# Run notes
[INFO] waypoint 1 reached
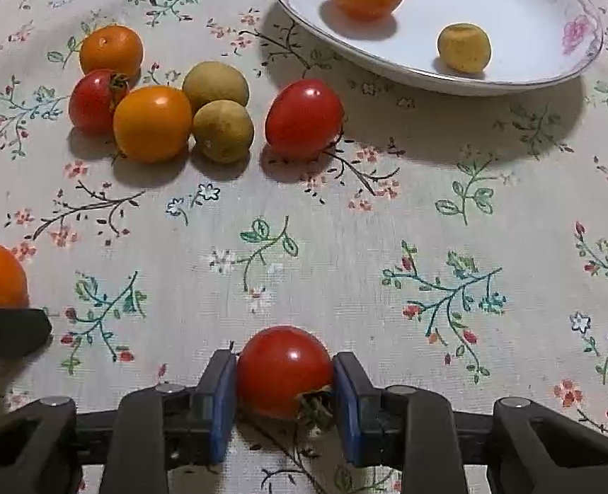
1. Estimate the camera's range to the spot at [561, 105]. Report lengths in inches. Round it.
10 in
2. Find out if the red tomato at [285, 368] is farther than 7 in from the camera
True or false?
false
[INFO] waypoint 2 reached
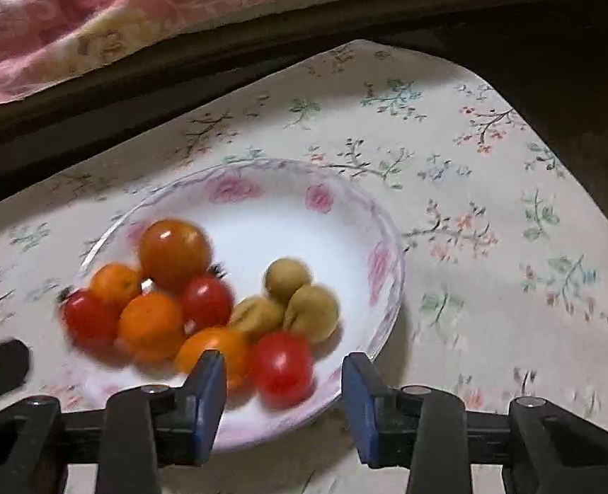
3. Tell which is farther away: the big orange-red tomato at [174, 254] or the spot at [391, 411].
the big orange-red tomato at [174, 254]
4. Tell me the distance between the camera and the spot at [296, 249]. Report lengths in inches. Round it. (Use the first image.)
8 in
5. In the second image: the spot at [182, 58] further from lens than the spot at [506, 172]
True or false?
true
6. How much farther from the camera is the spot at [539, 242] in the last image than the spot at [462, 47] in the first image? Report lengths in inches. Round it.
2 in
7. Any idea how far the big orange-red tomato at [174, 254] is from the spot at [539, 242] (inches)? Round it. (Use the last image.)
8 in
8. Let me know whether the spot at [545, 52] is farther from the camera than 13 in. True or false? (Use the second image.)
true
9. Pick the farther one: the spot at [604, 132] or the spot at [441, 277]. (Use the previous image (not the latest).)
the spot at [604, 132]
